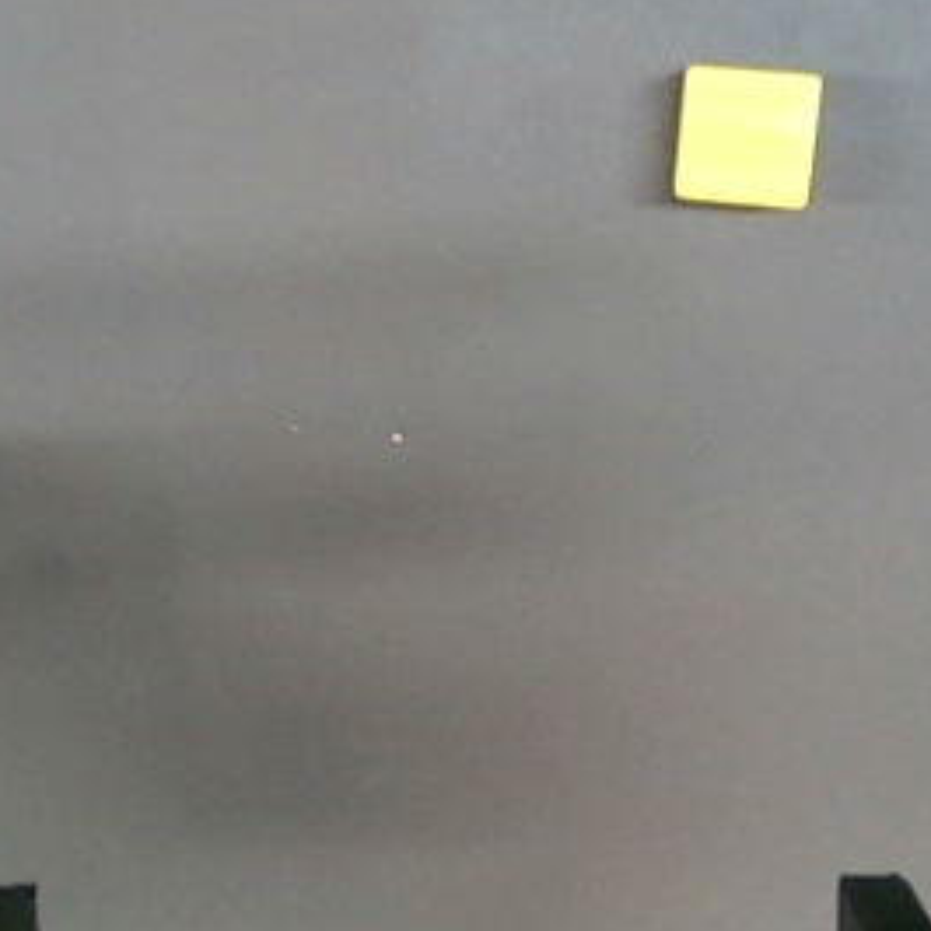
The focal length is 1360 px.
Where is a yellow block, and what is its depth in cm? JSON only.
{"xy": [743, 117], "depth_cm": 50.2}
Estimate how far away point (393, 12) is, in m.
0.548
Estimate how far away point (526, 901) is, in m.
0.630
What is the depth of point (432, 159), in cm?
56.0
